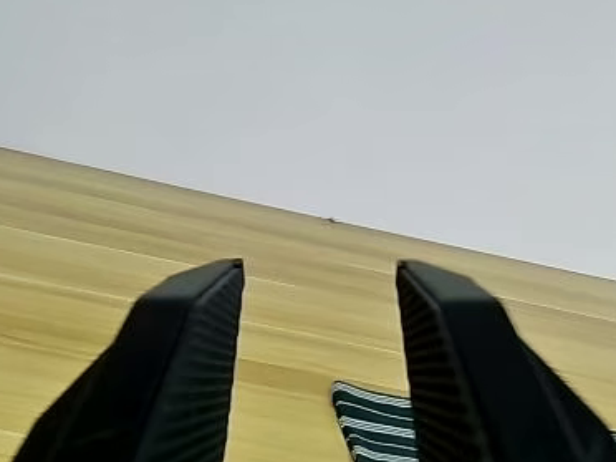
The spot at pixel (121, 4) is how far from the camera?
72 centimeters
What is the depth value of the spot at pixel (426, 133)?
78 centimeters
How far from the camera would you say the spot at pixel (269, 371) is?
39 centimeters
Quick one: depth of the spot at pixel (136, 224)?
62 centimeters
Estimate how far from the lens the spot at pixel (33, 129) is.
78 centimeters
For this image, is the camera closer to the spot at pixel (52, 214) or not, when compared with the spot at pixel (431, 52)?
Yes
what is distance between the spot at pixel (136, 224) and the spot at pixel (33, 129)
32 centimeters
